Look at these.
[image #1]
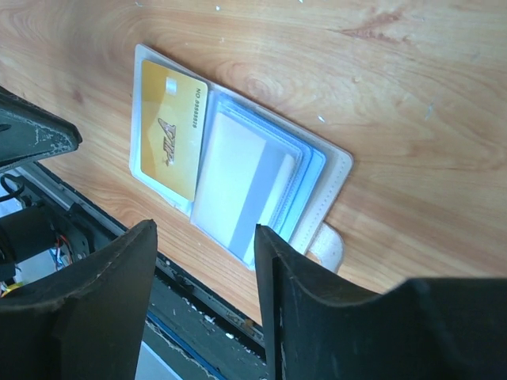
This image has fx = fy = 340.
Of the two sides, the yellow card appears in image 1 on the left.
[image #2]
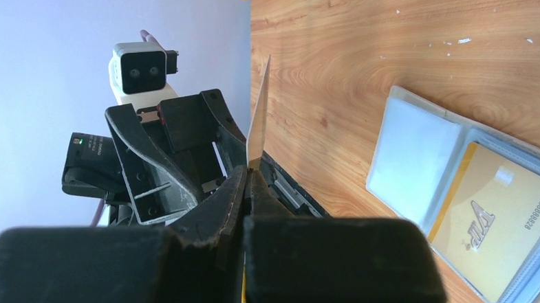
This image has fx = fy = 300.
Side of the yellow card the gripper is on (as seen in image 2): left
